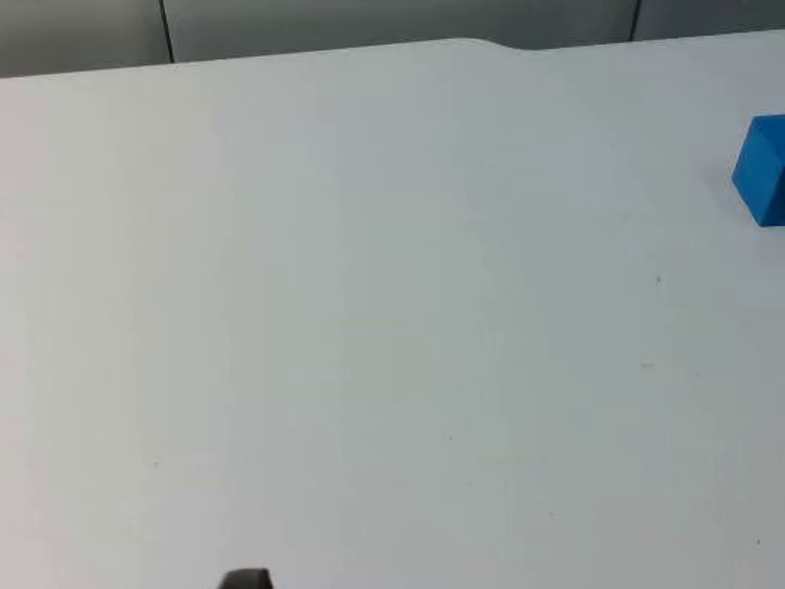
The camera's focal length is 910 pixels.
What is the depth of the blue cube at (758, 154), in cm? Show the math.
True size: about 6.8 cm
Edge pixels: (758, 116), (758, 223)
Size in the image = 223 - 116 = 107 px
Depth = focal length * true size / size in the image = 910 * 6.8 / 107 = 57.8 cm
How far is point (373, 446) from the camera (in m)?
0.494
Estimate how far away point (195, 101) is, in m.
0.730
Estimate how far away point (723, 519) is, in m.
0.452
